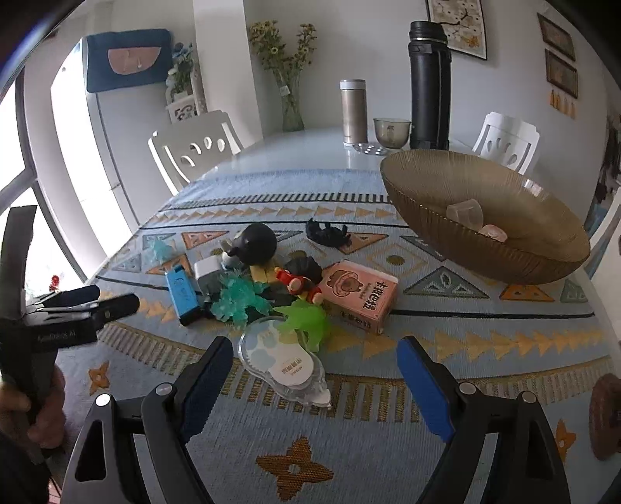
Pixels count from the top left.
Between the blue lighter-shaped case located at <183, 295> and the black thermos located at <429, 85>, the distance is 63.6 cm.
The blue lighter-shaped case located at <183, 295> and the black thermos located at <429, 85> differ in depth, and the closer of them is the blue lighter-shaped case.
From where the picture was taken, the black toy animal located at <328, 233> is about 24.0 cm away.
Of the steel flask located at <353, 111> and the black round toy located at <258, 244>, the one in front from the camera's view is the black round toy.
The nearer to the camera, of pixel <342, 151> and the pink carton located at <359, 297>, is the pink carton located at <359, 297>.
